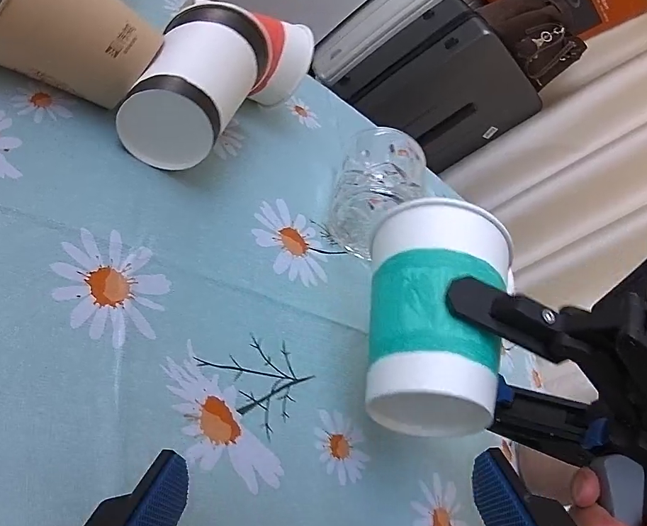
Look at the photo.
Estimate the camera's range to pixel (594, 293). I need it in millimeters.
939
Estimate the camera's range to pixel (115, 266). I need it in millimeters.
179
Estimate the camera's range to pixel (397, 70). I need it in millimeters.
1180
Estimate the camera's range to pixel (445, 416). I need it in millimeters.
171
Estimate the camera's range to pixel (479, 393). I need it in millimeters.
159
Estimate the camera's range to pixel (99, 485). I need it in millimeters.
126
